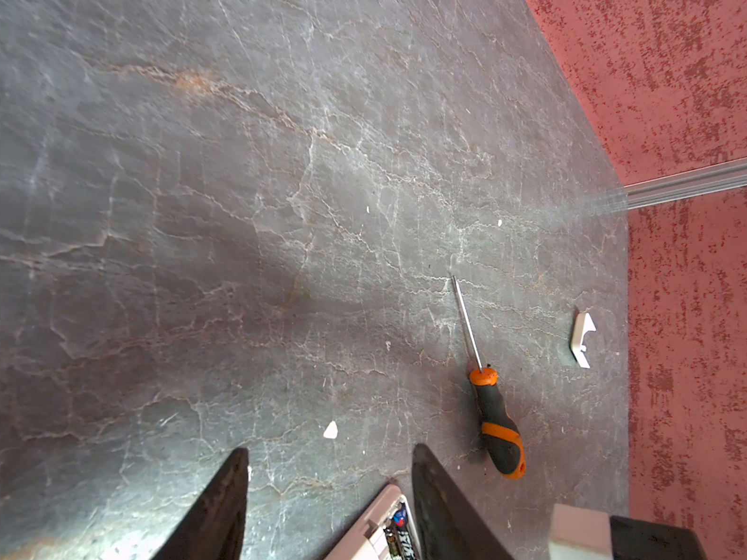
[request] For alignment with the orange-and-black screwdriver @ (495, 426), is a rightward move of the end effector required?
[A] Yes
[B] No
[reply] A
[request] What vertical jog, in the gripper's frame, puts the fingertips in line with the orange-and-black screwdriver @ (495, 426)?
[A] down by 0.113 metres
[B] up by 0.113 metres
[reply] A
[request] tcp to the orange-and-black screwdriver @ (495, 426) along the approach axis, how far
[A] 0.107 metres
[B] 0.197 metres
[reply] A
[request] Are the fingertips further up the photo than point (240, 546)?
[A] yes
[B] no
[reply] A
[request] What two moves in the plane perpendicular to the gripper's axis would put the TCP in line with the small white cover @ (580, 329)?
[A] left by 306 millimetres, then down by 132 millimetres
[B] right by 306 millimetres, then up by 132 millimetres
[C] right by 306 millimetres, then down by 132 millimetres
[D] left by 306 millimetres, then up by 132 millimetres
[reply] C
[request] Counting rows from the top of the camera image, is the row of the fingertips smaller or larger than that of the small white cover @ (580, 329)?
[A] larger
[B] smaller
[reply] A
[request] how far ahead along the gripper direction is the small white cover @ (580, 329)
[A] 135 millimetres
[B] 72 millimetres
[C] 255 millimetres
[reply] C
